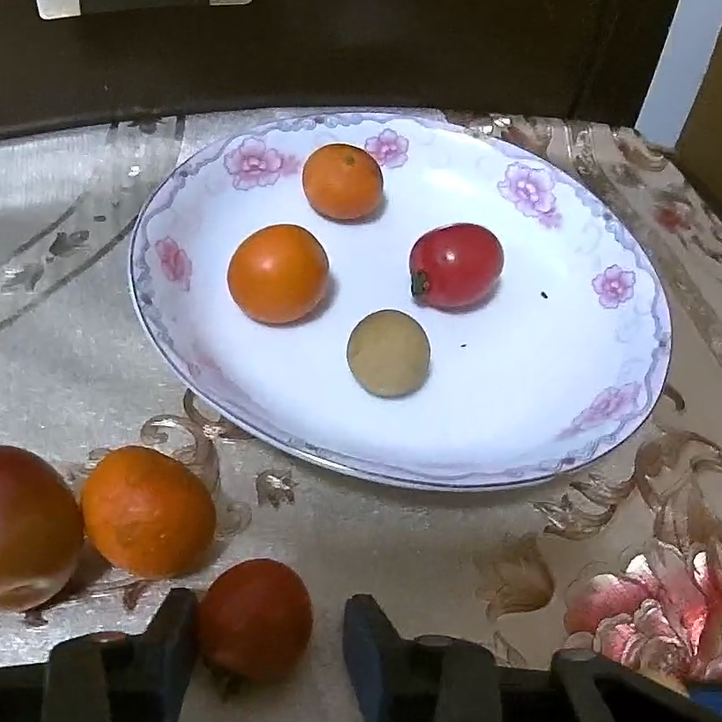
If a hook dragged the orange at <151, 518> horizontally until it reached the nearer side edge of the picture, would it move right or left? Format: JSON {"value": "left"}
For a person standing opposite the camera and facing it, which side of the orange at <151, 518> is the small red tomato at <459, 259> on from their point of view, right or left? Format: JSON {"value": "left"}
